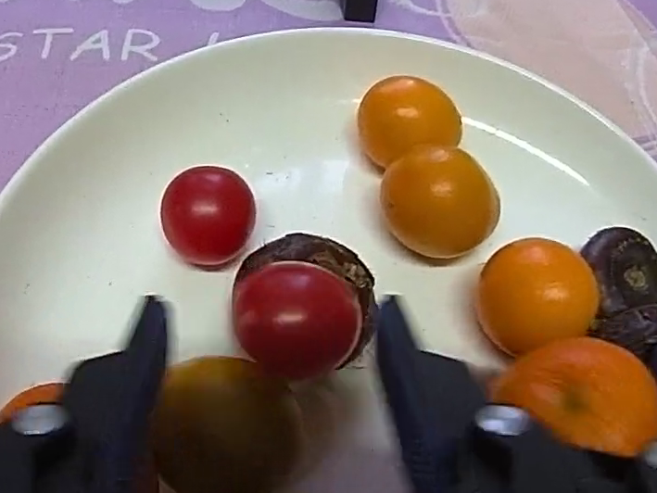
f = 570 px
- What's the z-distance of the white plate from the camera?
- Around 173 mm.
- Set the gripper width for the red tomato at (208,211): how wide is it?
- Around 29 mm.
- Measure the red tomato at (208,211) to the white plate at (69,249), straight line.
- Around 47 mm.
